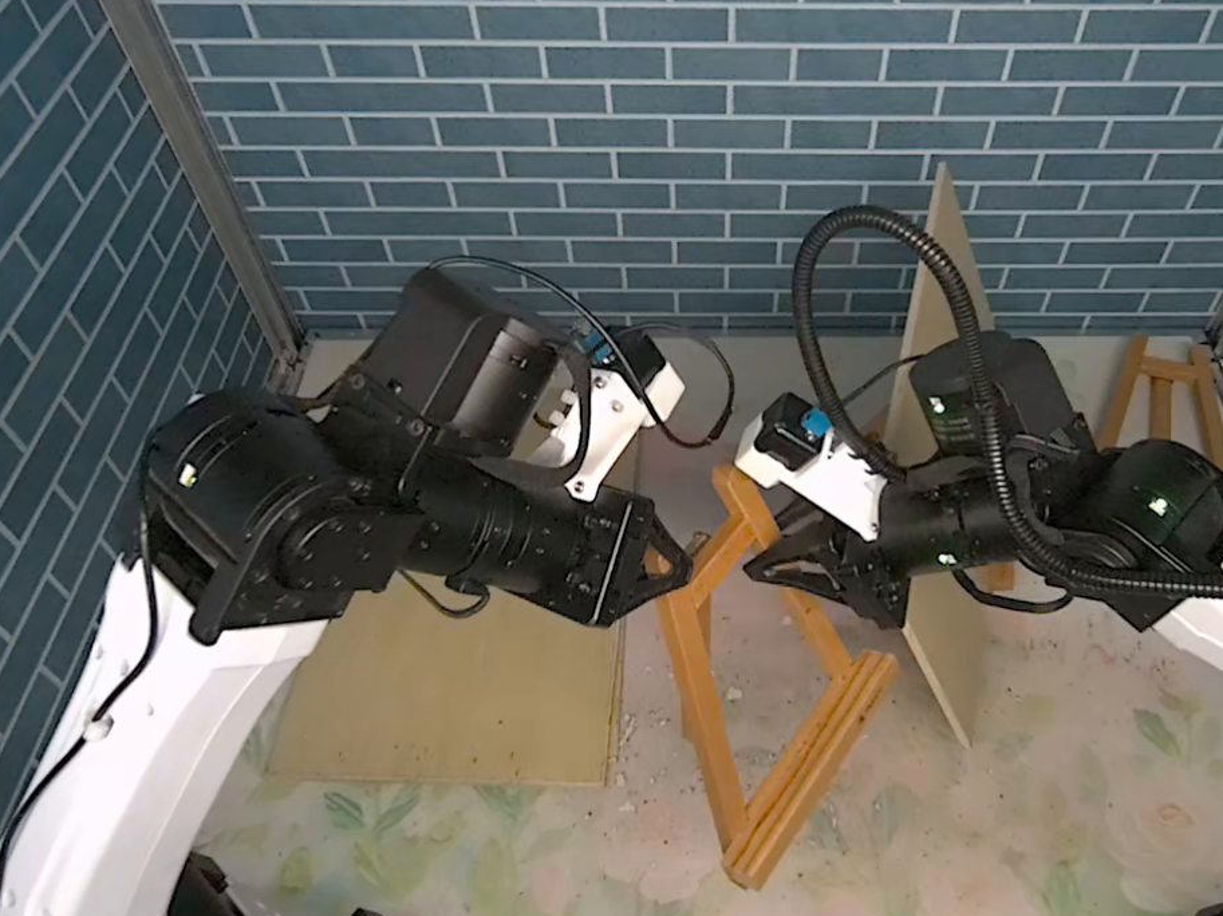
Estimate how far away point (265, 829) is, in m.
0.857
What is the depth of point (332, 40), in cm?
97.2
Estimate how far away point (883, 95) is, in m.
1.014
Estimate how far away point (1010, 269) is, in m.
1.196
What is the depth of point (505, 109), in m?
1.022
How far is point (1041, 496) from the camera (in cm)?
49.3
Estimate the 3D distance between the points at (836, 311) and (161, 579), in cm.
97.1
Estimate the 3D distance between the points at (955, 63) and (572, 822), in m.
0.808
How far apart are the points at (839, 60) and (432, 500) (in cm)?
73.0
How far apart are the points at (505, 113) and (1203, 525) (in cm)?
81.3
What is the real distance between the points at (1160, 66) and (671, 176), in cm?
51.4
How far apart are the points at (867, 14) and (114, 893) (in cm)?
89.1
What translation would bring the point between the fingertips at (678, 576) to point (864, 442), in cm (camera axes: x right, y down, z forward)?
10.4, -7.7, -1.4
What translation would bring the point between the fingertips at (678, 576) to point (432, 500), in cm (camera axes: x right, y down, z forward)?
-9.7, -5.5, -14.8
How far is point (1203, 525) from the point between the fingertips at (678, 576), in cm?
27.2
